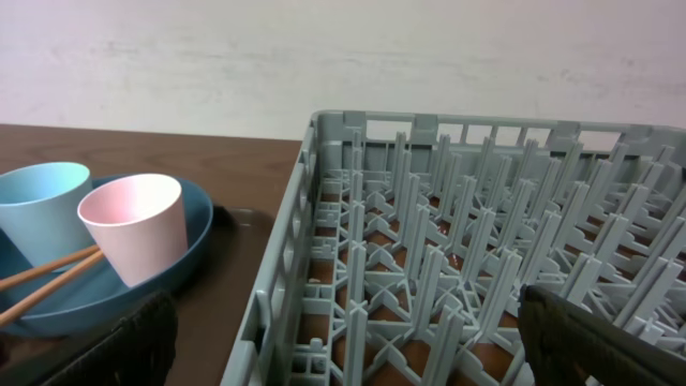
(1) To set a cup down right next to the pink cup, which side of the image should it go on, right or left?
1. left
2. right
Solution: 1. left
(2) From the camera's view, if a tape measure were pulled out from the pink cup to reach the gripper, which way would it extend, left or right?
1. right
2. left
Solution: 1. right
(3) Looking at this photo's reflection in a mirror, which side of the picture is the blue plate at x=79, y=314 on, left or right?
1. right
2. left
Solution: 1. right
